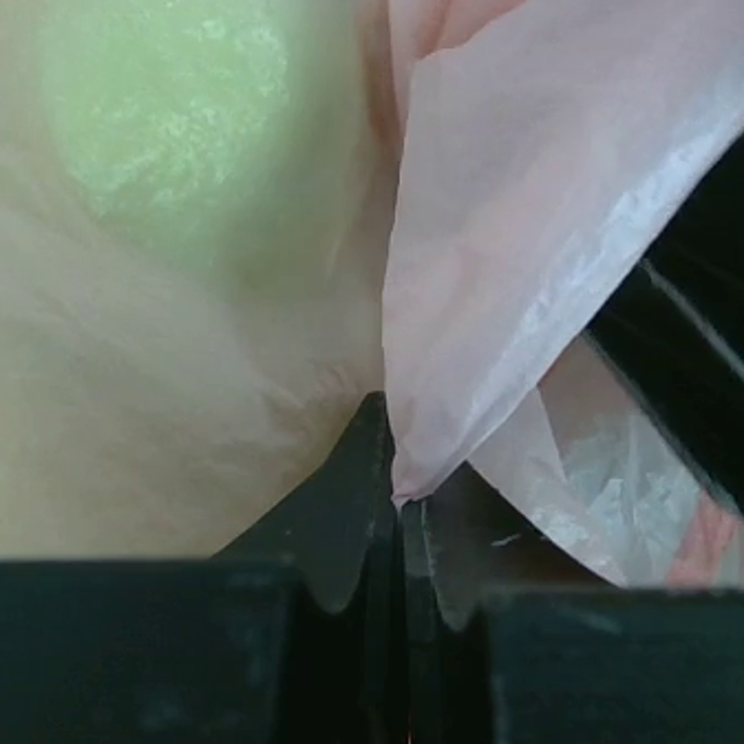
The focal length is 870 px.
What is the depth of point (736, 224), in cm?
12.8
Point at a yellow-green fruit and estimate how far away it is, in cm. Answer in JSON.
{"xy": [199, 82], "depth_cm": 16.9}
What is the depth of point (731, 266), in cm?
12.8
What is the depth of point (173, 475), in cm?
18.2
